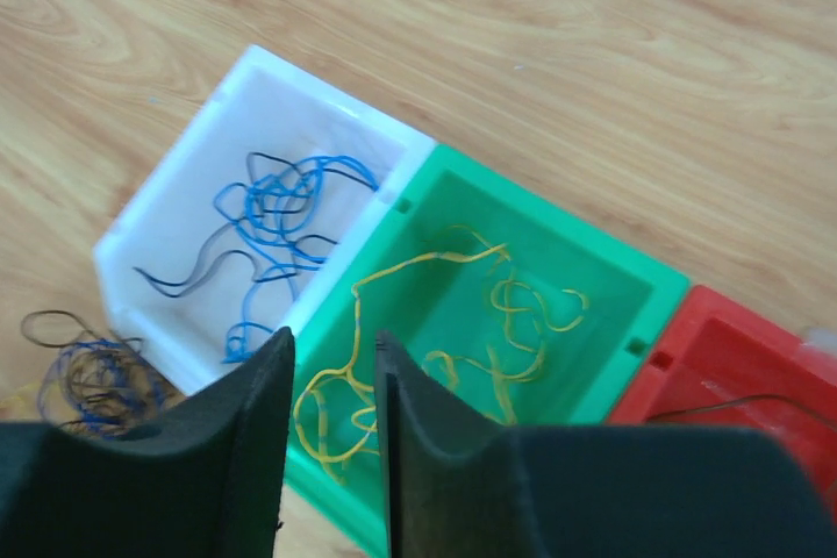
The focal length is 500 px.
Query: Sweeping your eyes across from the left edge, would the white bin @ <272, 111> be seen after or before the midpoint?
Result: Before
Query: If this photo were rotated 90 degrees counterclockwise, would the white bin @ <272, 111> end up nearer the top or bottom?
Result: Bottom
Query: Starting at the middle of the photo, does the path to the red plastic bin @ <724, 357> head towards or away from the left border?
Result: Away from
